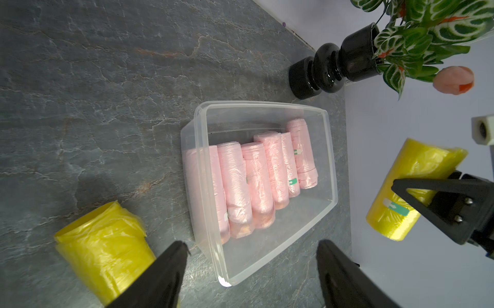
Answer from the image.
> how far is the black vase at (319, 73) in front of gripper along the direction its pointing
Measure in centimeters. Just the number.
35.5
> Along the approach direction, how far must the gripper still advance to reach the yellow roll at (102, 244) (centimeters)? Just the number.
4.2
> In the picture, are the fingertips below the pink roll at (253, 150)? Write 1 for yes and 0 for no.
1
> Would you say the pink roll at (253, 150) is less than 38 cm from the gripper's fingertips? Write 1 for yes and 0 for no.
1
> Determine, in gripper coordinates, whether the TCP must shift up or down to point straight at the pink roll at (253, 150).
down
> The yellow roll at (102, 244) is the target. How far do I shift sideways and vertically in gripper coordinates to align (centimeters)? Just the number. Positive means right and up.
(-13.2, -5.2)
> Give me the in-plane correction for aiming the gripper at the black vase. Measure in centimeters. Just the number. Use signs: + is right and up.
(15.9, 6.0)
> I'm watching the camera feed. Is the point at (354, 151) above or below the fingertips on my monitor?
above
